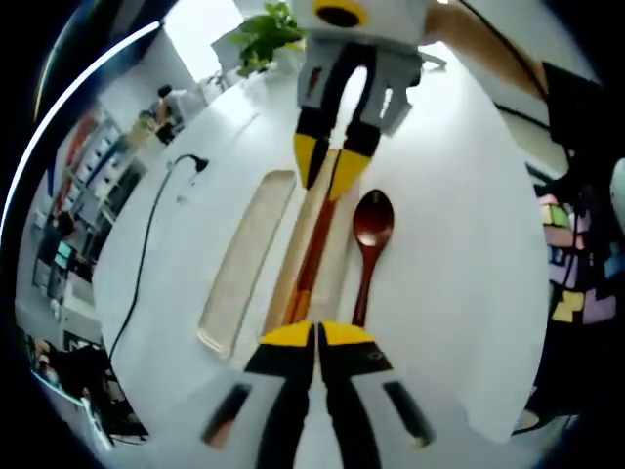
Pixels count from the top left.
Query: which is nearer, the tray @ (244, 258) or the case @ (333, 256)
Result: the case
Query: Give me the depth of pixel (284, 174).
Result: 10.9 inches
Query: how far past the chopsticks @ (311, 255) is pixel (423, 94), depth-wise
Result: 4.7 inches
